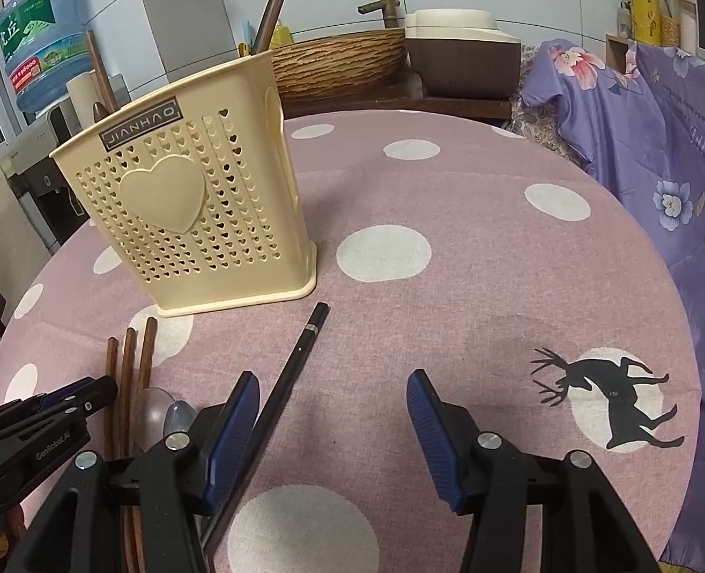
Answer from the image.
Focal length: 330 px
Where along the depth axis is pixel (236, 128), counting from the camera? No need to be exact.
It's about 14 cm away.
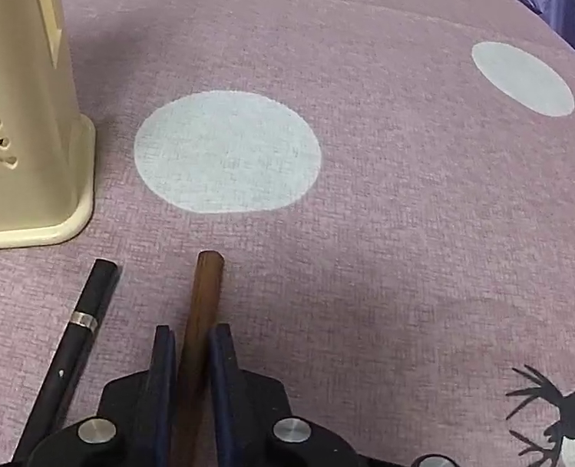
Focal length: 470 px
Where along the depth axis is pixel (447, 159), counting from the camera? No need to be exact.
It's about 19 cm away.
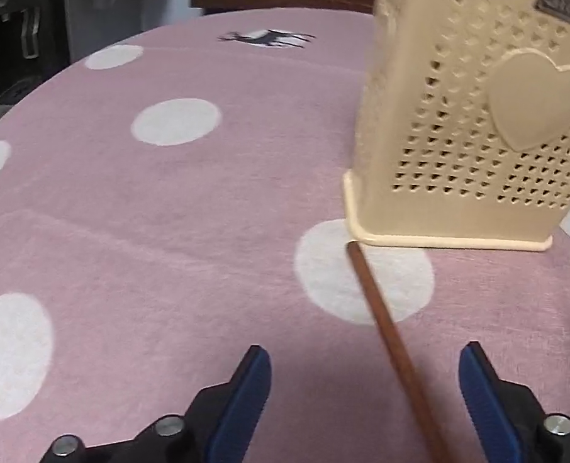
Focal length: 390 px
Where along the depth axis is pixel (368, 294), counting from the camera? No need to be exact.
It's about 17 cm away.
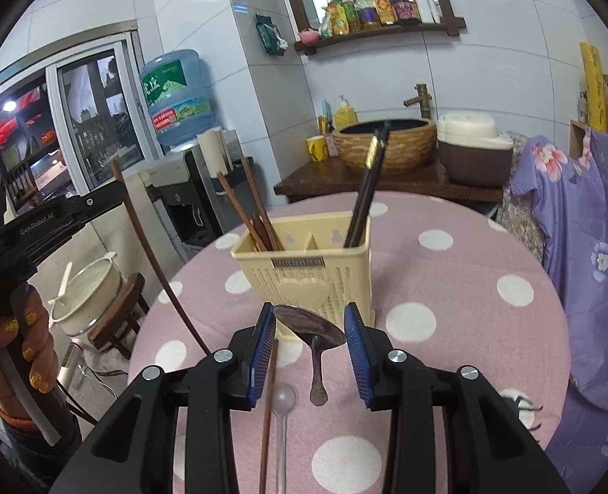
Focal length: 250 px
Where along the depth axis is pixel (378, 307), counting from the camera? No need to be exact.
It's about 34 cm away.
